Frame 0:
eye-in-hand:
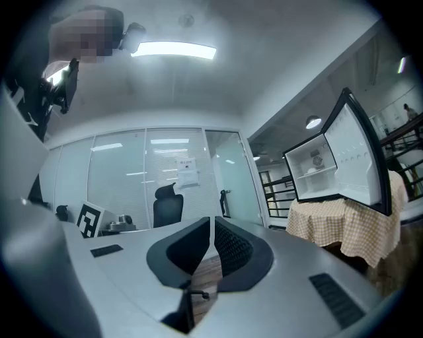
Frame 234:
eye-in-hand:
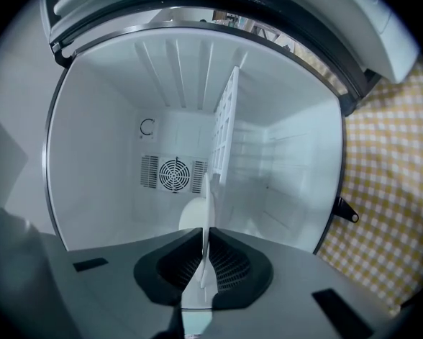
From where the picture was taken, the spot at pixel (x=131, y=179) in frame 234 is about 0.26 m away.
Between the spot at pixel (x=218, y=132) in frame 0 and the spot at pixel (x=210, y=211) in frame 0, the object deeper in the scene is the spot at pixel (x=218, y=132) in frame 0.
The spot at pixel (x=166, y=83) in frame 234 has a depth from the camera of 0.16 m.
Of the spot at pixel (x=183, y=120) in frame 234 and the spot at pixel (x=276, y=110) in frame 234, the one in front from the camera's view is the spot at pixel (x=276, y=110) in frame 234.
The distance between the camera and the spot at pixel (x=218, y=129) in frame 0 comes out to 2.13 m.
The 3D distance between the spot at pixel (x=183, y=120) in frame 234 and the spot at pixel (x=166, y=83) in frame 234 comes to 0.11 m.
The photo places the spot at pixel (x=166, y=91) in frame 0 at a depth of 1.92 m.
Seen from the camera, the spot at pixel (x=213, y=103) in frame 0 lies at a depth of 2.36 m.
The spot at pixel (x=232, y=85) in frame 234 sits 0.12 m from the camera.
